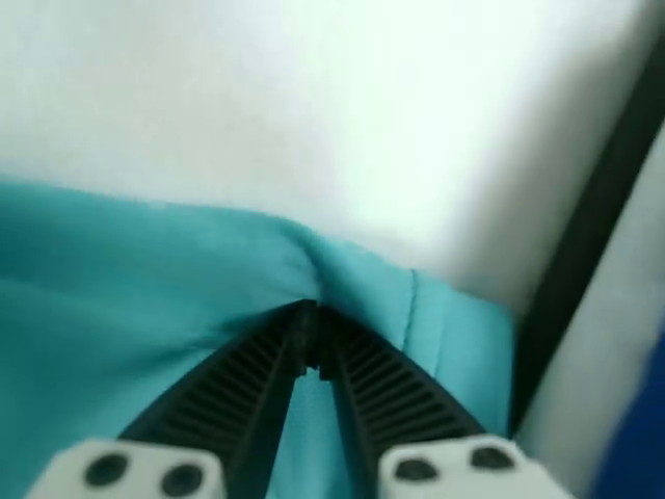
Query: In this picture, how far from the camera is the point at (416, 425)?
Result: Approximately 8.6cm.
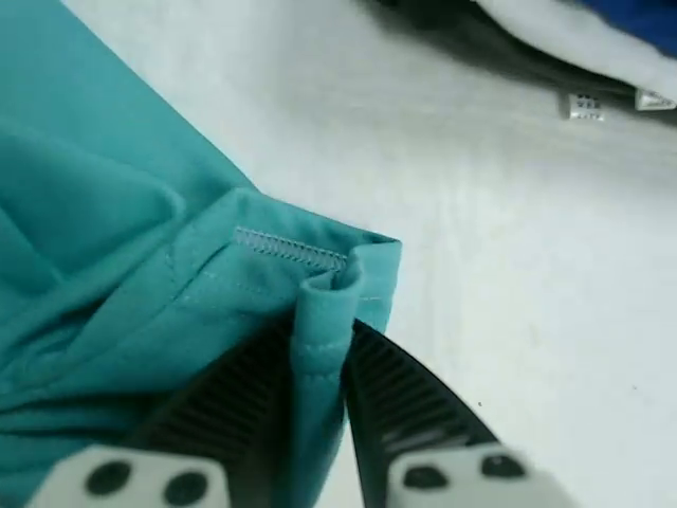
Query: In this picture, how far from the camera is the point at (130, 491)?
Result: Approximately 6.9cm.
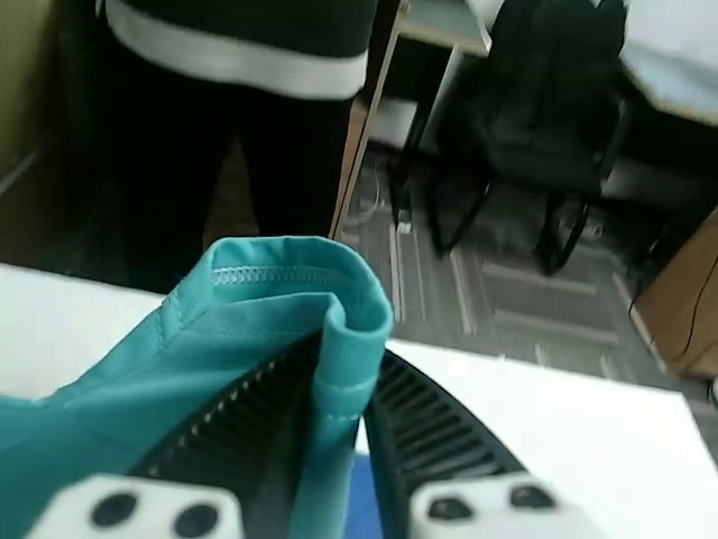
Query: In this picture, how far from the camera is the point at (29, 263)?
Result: Approximately 136.4cm.
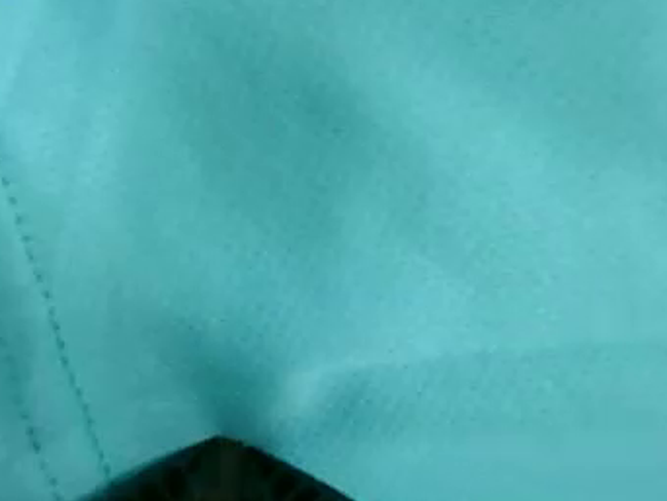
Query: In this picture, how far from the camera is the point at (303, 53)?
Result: Approximately 10.4cm.
